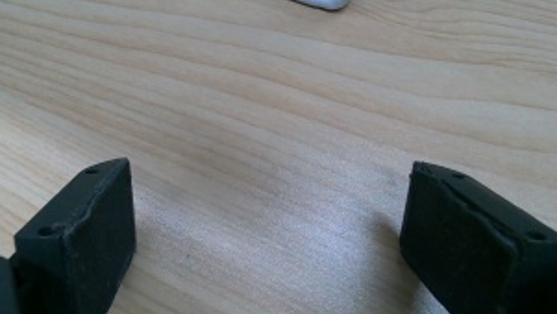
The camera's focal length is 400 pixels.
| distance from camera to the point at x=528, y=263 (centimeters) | 6.6 |
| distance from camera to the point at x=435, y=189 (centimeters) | 8.4 |
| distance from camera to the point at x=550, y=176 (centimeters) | 12.4 |
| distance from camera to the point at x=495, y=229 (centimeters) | 7.0 |
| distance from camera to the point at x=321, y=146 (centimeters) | 12.2 |
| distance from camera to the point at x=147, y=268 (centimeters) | 9.8 |
